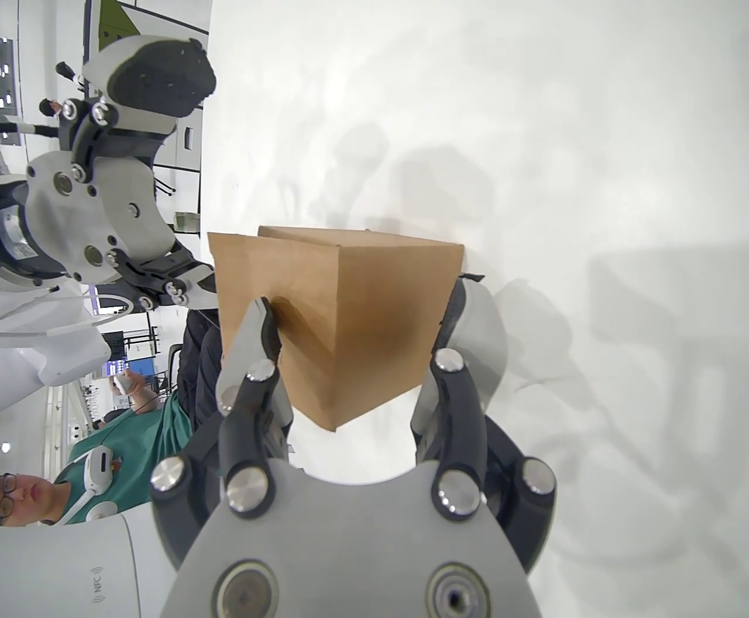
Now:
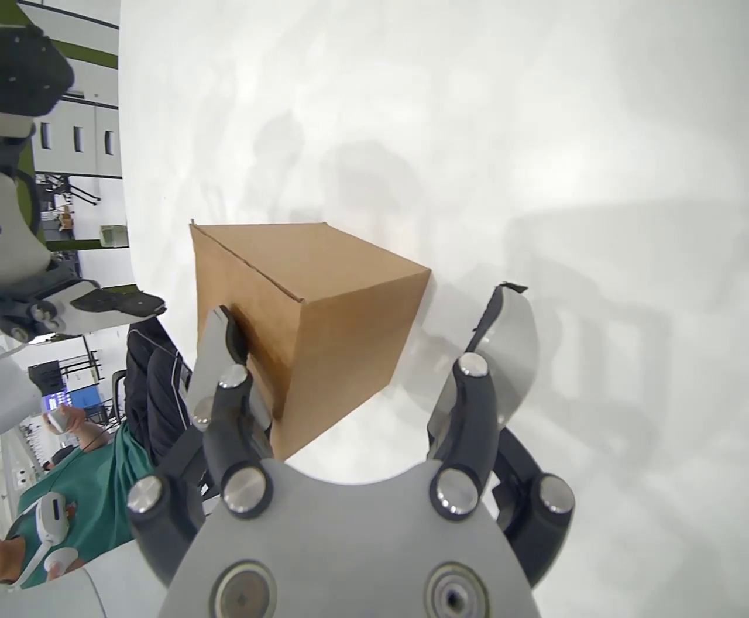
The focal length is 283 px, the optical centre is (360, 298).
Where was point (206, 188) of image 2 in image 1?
[283, 184]
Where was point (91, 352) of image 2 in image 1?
[152, 327]
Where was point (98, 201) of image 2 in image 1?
[173, 192]
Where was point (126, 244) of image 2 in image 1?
[197, 230]
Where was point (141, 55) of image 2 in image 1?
[234, 59]
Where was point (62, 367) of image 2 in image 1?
[125, 338]
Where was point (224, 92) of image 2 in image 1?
[310, 98]
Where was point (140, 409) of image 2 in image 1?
[190, 381]
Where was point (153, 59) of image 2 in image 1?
[245, 64]
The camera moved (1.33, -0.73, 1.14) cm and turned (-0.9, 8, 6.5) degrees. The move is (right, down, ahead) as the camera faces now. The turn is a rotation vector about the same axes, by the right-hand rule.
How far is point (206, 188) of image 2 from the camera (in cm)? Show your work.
Same point in image 1: (283, 184)
Lens distortion: small
With the camera's turn undone = (283, 184) rotated by (0.9, -8, -6.5) degrees = (224, 185)
Disparity in x = 224 − 206 = 18 px
Pixels from centre = 224 − 360 = -136 px
Depth = (focal length × move right − pixels from centre × move ahead) / disparity = (283 × 1.33 − (-136) × 1.14) / 18 = (376.39 − (-155.04)) / 18 = 531.43 / 18 = 29.5 cm
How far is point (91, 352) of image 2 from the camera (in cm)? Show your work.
Same point in image 1: (152, 327)
Lens distortion: small
With the camera's turn undone = (152, 327) rotated by (0.9, -8, -6.5) degrees = (90, 354)
Disparity in y = 354 − 352 = 2 px, too small to triangulate
Estimated depth ≈ 351.0 cm
